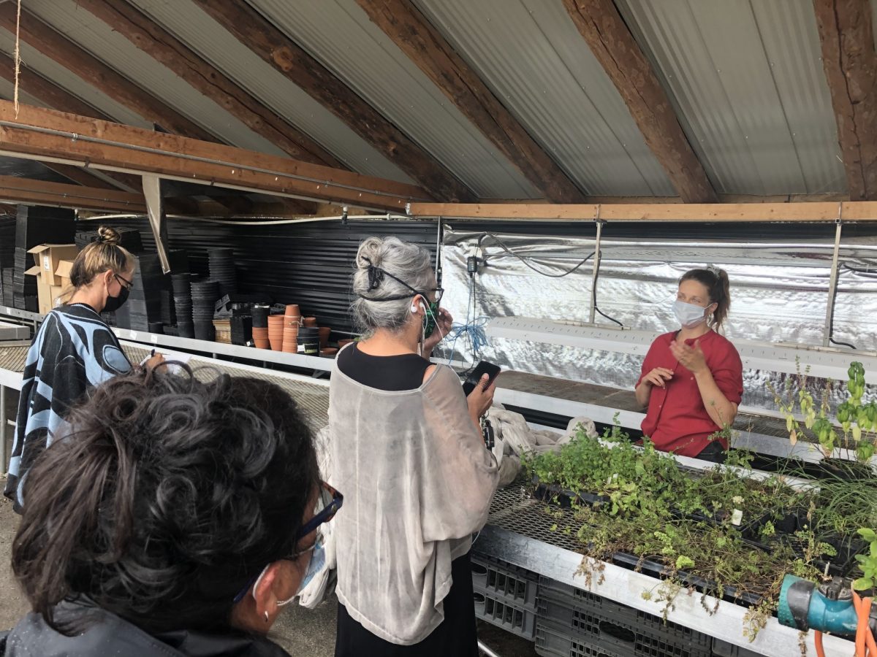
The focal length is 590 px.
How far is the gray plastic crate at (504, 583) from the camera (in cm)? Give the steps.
Opposite edges: (472, 571), (536, 592)
Physical size ≈ 22.7 cm
Size in the image = √((536 − 472)² + (592 − 571)²) = 67 px
Depth = focal length × physical size ÷ size in the image = 590 × 22.7 ÷ 67 = 199.9 cm
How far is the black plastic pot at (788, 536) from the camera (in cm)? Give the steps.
Opposite edges: (740, 527), (857, 565)
Physical size ≈ 34.0 cm
Size in the image = √((857 − 740)² + (565 − 527)²) = 123 px
Depth = focal length × physical size ÷ size in the image = 590 × 34.0 ÷ 123 = 163.1 cm
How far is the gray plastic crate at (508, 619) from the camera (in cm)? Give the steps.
Opposite edges: (474, 602), (534, 627)
Physical size ≈ 22.1 cm
Size in the image = √((534 − 474)² + (627 − 602)²) = 65 px
Depth = focal length × physical size ÷ size in the image = 590 × 22.1 ÷ 65 = 200.6 cm
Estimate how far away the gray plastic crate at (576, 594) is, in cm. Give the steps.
Opposite edges: (537, 596), (608, 601)
Physical size ≈ 21.9 cm
Size in the image = √((608 − 537)² + (601 − 596)²) = 71 px
Depth = focal length × physical size ÷ size in the image = 590 × 21.9 ÷ 71 = 182.0 cm
